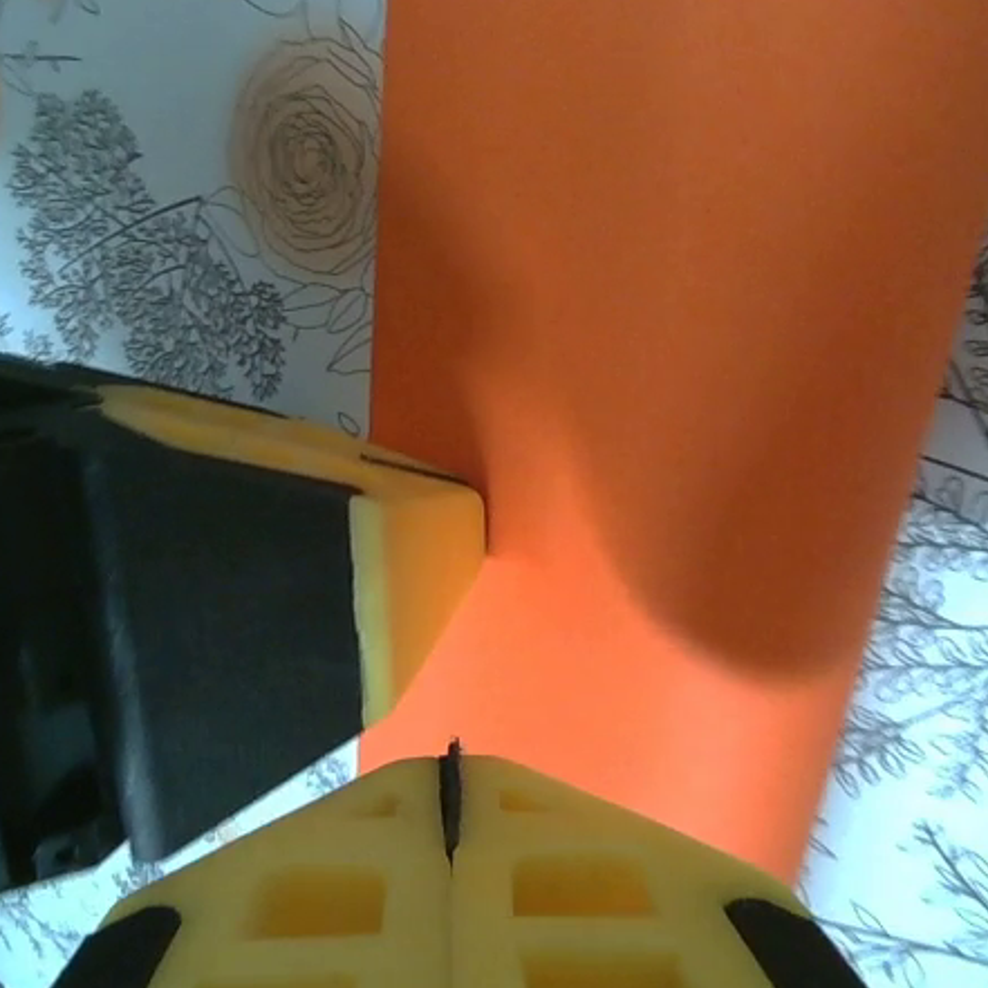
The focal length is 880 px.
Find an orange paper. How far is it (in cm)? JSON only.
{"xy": [693, 160], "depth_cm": 11.6}
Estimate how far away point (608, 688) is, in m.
0.147
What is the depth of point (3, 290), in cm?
20.9
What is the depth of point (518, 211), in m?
0.132
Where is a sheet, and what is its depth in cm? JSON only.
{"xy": [977, 870], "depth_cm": 12.2}
